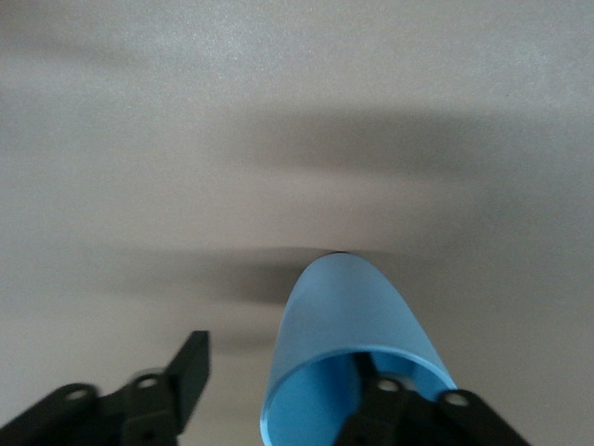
the surface at (519, 19) to the surface at (342, 41) dist: 0.088 meters
the surface at (141, 315) to the surface at (348, 272) dist: 0.148 meters
the surface at (394, 71) to the surface at (67, 239) dist: 0.219 meters
farther one between the surface at (394, 71) and the surface at (67, 239): the surface at (67, 239)
the surface at (342, 41) distance from lens: 0.183 meters
which nearer the surface at (519, 19) vs the surface at (211, 278): the surface at (519, 19)
the surface at (141, 315) distance from lens: 0.245 meters
depth to the surface at (348, 272): 0.192 meters
